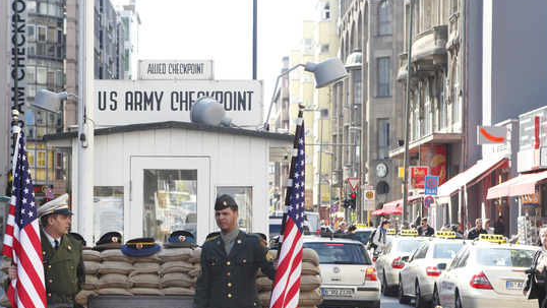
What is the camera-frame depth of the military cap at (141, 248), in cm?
897.7
